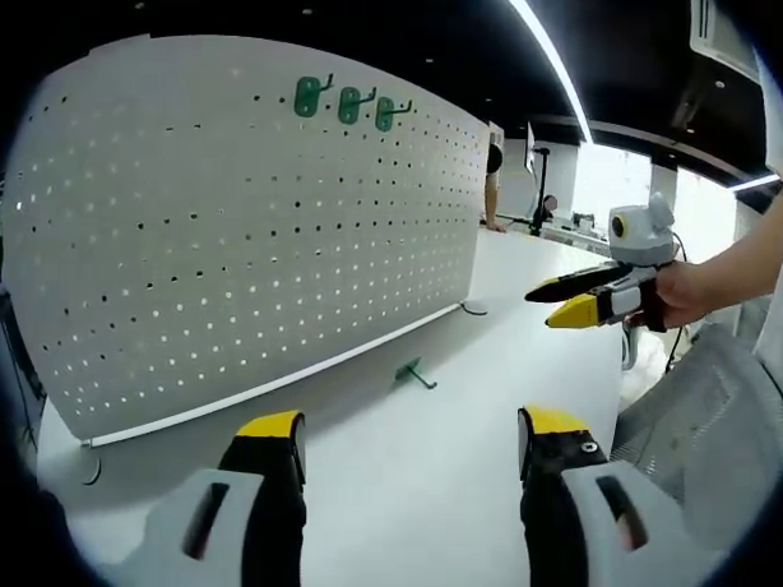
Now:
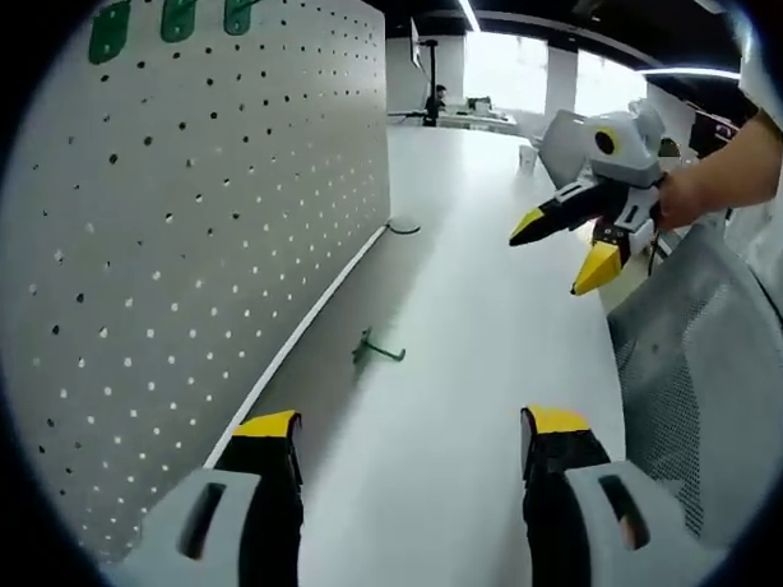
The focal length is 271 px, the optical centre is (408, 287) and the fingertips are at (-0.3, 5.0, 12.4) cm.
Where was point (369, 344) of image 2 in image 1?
[412, 371]
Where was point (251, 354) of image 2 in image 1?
[310, 346]
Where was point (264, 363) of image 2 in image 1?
[318, 358]
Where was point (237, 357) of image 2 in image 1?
[301, 342]
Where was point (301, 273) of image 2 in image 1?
[370, 312]
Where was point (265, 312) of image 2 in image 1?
[333, 324]
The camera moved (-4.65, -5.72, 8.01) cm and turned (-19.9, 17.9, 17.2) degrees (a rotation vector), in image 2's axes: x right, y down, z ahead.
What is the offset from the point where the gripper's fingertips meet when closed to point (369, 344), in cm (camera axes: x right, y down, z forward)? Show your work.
Match in image 1: (412, 371)
Lens distortion: small
Without the rotation = (412, 371) rotated by (19.9, -17.9, -17.2) degrees = (338, 284)
Shift in y = 284 - 344 = -60 px
Pixels from centre = 284 - 287 = -3 px
Depth = (focal length * move down - pixels from centre * move ahead) / shift = (271 * (-5.72) - (-3) * 8.01) / (-60) = (-1550.12 - (-24.03)) / (-60) = -1526.09 / (-60) = 25.4 cm
Right of the camera ~ -3.8 cm
Down from the camera ~ 5.6 cm
From the fingertips = (right, down, depth) - fingertips = (-3.8, 5.6, 25.4) - (-0.3, 5.0, 12.4) = (-3.5, 0.6, 13.0) cm
If I closed now, would that point be between the fingertips? no
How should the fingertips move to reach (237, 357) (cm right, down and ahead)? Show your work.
Match in image 1: (301, 342)
Lens distortion: too large to triangulate
Depth by eye ~ 19.1 cm
Right of the camera ~ -14.6 cm
Down from the camera ~ 6.0 cm
From the fingertips = (right, down, depth) - fingertips = (-14.6, 6.0, 19.1) - (-0.3, 5.0, 12.4) = (-14.3, 1.0, 6.7) cm
If I closed now, would that point be between the fingertips? no
